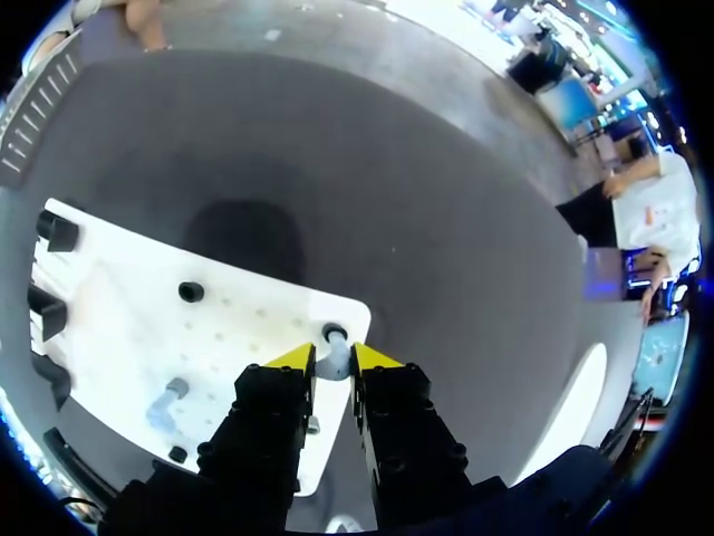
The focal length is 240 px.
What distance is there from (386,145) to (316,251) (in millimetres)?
89

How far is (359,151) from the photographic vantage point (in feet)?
0.473

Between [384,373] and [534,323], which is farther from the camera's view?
[534,323]

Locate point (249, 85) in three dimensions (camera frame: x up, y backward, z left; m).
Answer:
(0.132, -0.131, 0.070)

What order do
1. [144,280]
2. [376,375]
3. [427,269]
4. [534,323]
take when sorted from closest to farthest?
[376,375], [144,280], [427,269], [534,323]

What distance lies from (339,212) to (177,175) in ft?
0.351

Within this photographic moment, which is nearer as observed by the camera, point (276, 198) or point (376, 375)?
point (376, 375)

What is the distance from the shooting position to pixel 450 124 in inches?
6.63

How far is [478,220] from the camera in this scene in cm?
16.0

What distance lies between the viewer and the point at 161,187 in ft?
0.367

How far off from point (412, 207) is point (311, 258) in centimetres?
7.3

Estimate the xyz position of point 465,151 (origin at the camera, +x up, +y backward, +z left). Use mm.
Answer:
(93, -167, -105)

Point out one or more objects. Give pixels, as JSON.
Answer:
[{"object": "white board", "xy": [124, 324]}, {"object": "grey earbud", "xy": [331, 352]}]

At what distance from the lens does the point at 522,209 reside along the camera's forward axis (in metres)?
0.177

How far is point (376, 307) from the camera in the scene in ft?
0.445

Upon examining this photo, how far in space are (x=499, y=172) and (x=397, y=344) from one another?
17.9 cm

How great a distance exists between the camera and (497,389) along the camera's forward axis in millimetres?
152

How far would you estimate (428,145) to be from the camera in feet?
0.519
